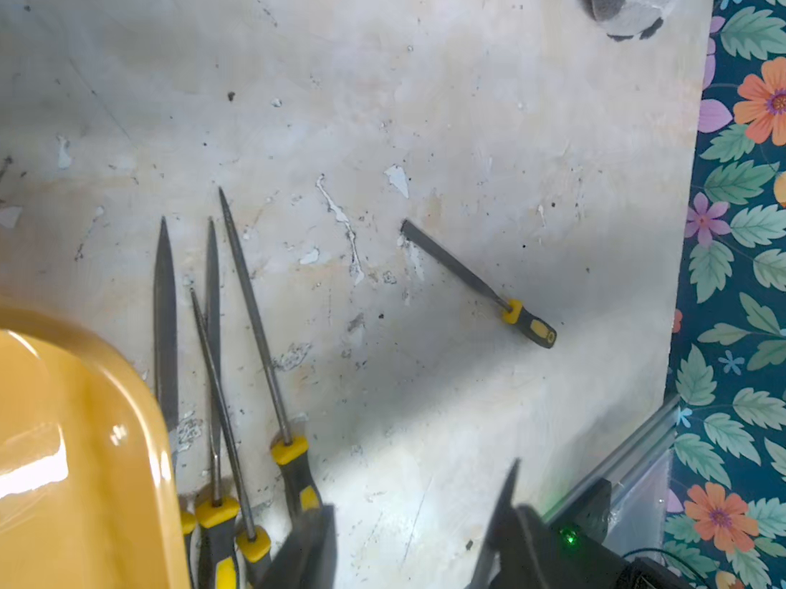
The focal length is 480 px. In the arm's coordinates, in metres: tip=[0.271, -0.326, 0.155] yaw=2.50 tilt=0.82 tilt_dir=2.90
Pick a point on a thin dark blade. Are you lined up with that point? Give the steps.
Thin dark blade: pixel (412, 230)
Spot straight below the gripper: (431, 529)
Offset right in the image ≈ 0.125 m (measured in the arm's xy plane; from this camera angle, the point appears left of the landing spot)
Offset up in the image ≈ 0.033 m
Image right, in the arm's axes = (cos(yaw), sin(yaw)) = (cos(2.50), sin(2.50)) = (-0.801, 0.598)
Image up, in the arm's axes = (-sin(yaw), cos(yaw)) = (-0.598, -0.801)
Move = offset right × image right + offset up × image up = 0.125 × (-0.801, 0.598) + 0.033 × (-0.598, -0.801) = (-0.120, 0.048) m
New position = tip + move = (0.271, -0.326) + (-0.120, 0.048) = (0.151, -0.278) m
Length of the move = √((-0.120)² + 0.048²) = 0.129 m
Lined up (within 0.02 m)? 0.129 ≥ 0.02, so no
